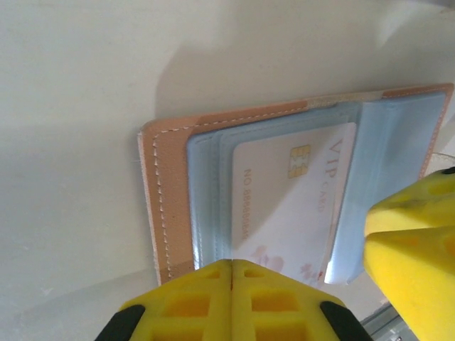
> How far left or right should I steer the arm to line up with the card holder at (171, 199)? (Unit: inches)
0.7 inches to the left
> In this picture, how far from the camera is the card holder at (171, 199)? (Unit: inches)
3.2 inches
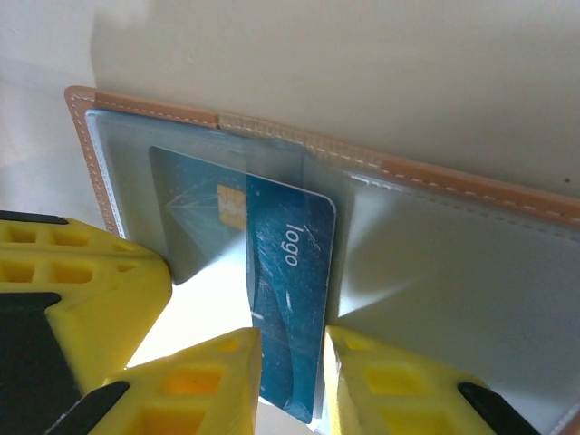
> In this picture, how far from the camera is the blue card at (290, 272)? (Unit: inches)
3.6 inches
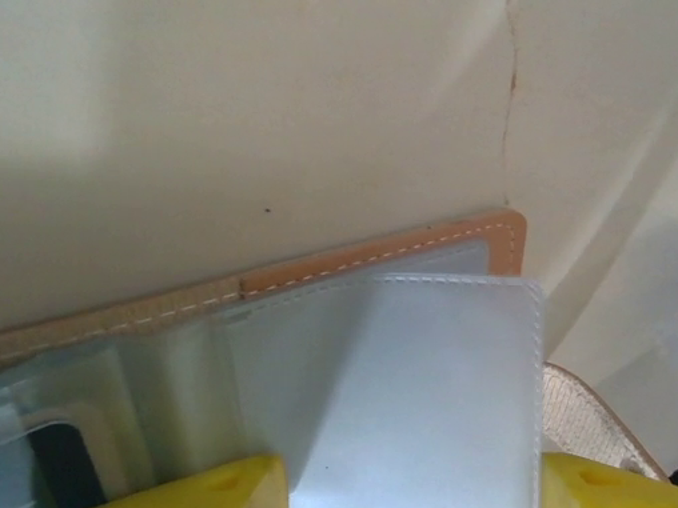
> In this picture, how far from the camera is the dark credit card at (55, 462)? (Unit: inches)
2.7 inches
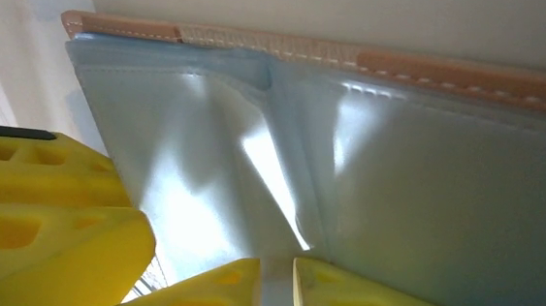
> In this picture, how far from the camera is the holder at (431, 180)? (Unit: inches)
2.2 inches
